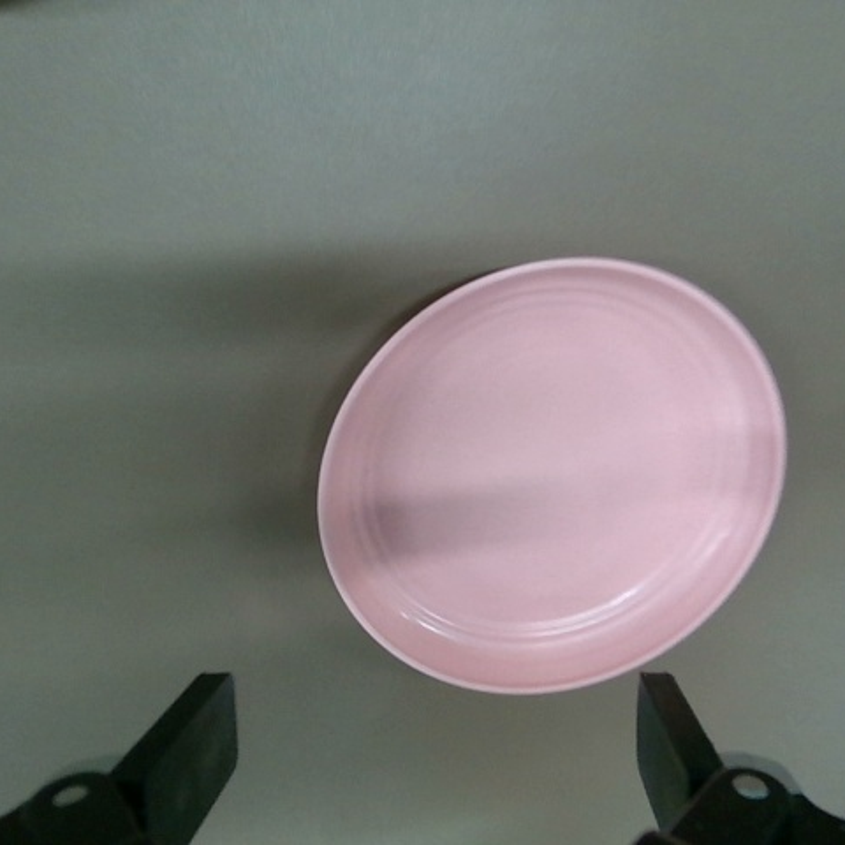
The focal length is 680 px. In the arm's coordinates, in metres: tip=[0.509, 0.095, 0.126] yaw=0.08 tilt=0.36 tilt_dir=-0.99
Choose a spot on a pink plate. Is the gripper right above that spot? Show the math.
Pink plate: at (551, 476)
Going straight down, the gripper lands at: (398, 461)
Gap right in the picture ≈ 0.066 m
Gap up in the picture ≈ -0.015 m
Picture right, in the arm's axes = (cos(yaw), sin(yaw)) = (cos(0.08), sin(0.08)) = (0.997, 0.080)
Picture up, in the arm's axes = (-sin(yaw), cos(yaw)) = (-0.080, 0.997)
Move = gap right × picture right + gap up × picture up = 0.066 × (0.997, 0.080) + (-0.015) × (-0.080, 0.997) = (0.067, -0.010) m
New position = tip + move = (0.509, 0.095) + (0.067, -0.010) = (0.576, 0.085) m
Distance to move = √(0.067² + (-0.010)²) = 0.068 m
Lined up (within 0.02 m)? 0.068 ≥ 0.02, so no
